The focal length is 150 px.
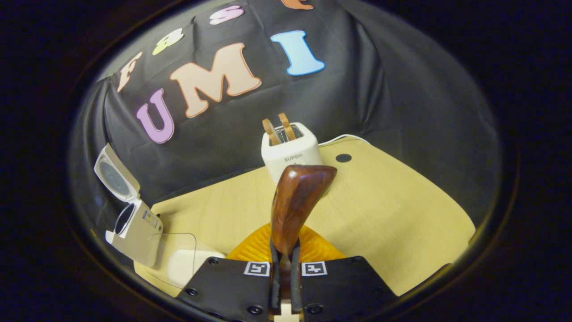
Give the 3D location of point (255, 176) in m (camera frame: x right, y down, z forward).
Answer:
(-0.117, 0.050, 0.530)

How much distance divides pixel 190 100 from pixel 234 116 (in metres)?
0.235

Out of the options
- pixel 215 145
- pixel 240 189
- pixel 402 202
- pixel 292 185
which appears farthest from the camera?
pixel 215 145

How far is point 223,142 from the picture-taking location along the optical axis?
600 mm

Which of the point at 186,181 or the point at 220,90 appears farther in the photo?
the point at 186,181

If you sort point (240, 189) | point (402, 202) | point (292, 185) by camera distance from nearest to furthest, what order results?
point (292, 185), point (402, 202), point (240, 189)

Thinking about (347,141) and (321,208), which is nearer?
(321,208)

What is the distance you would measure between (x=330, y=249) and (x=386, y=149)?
2.700ft

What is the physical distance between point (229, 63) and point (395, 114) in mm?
848

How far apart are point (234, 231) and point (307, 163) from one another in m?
0.267

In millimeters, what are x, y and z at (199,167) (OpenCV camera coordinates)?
(-446, 19, 635)

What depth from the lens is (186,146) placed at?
56.8 cm

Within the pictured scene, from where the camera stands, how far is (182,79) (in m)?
0.398

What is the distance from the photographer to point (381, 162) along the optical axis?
0.399 m

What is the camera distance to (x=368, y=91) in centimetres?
52.2

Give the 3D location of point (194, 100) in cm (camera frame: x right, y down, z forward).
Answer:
(-40.7, -31.9, 47.1)

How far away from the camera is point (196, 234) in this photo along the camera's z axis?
0.322 meters

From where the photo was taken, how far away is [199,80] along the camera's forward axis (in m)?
0.427

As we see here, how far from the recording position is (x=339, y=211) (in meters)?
0.297

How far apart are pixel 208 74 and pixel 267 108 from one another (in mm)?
337

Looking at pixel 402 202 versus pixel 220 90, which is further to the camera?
pixel 220 90

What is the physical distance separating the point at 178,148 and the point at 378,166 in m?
0.858

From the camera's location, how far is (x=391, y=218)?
0.227 metres
